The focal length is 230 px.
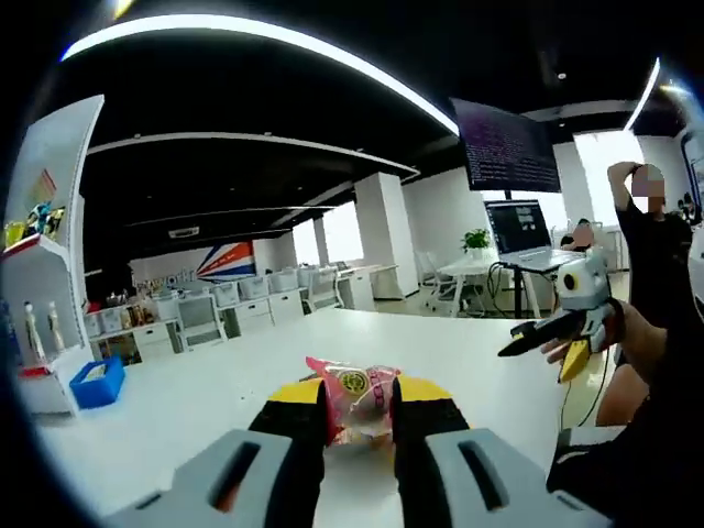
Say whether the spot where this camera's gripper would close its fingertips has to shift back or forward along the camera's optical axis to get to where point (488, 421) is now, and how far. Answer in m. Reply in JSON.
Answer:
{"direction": "forward", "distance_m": 0.143}

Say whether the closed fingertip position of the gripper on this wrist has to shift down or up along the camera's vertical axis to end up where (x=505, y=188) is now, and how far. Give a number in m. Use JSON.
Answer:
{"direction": "up", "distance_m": 0.347}

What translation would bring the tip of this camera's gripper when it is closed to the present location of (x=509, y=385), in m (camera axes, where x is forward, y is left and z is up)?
(0.212, -0.291, -0.177)

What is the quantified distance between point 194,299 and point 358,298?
207.8 centimetres

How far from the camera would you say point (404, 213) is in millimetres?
4665

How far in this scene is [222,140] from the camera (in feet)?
7.427

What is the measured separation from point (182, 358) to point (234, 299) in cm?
153.0

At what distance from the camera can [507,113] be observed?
67.4cm

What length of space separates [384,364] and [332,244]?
5.853 m

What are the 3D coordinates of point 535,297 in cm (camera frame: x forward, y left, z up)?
(160.0, -153.1, -26.0)

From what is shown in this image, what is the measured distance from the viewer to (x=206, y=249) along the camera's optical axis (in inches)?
259.28

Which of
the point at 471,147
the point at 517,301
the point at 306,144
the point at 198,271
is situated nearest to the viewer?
the point at 471,147

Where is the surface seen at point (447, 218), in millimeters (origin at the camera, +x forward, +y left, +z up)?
(4681, -1867, 1067)

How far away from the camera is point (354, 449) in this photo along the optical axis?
22.7 cm

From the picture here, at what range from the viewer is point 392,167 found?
14.503 ft

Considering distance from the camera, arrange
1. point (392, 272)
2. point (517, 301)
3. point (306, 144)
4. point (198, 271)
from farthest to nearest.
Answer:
1. point (198, 271)
2. point (392, 272)
3. point (306, 144)
4. point (517, 301)

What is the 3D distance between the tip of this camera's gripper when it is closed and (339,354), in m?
0.590

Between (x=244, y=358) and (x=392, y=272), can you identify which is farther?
(x=392, y=272)

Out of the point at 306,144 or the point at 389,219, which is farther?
the point at 389,219

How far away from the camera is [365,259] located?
4862 mm

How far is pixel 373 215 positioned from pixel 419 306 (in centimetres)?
205.0

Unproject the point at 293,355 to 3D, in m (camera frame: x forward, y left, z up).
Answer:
(0.704, 0.222, -0.290)

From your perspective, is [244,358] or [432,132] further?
[432,132]

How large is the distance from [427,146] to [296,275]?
10.496ft

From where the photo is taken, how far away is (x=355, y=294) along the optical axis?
10.283ft

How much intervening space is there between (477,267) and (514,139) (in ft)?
4.771

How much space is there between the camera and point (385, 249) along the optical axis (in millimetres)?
4444
